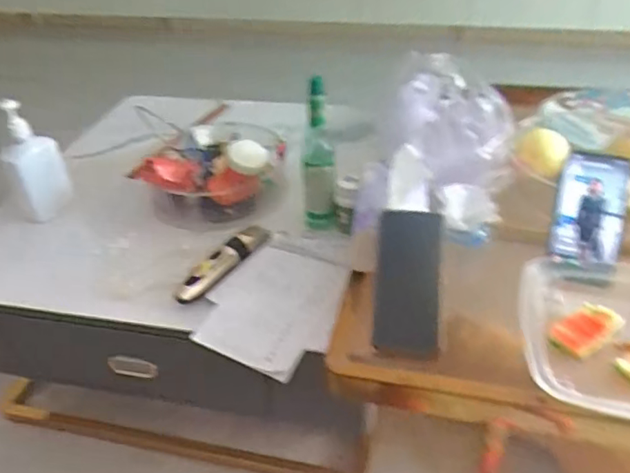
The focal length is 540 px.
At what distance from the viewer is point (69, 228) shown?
0.925 meters

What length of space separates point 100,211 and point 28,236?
0.120 m

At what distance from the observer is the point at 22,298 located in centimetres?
78.2

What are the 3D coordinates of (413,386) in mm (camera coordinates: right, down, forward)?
(103, 156, 565)

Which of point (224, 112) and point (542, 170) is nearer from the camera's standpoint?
point (542, 170)

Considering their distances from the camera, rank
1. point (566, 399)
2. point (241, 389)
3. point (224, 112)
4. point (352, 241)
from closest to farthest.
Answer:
point (566, 399), point (352, 241), point (241, 389), point (224, 112)

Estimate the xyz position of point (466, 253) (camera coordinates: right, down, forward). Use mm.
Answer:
(265, 29, 950)

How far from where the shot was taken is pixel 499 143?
2.320 ft

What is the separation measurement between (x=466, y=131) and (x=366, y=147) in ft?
1.043

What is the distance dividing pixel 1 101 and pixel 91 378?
44.0cm

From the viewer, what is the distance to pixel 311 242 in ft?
2.729

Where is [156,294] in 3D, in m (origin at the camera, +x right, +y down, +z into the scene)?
(-0.221, 0.081, 0.755)

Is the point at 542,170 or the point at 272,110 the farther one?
the point at 272,110

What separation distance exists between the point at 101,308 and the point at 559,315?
23.36 inches

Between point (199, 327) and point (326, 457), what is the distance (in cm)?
41.0

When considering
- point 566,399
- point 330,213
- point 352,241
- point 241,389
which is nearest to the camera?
point 566,399

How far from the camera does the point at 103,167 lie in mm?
1087

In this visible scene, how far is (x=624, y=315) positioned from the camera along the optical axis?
61.5 cm

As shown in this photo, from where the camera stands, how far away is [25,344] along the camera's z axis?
82.0 cm

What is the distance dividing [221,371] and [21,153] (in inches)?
19.48

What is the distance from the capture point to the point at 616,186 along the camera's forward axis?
2.180ft

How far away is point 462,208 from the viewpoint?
0.733 m

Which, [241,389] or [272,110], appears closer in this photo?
[241,389]
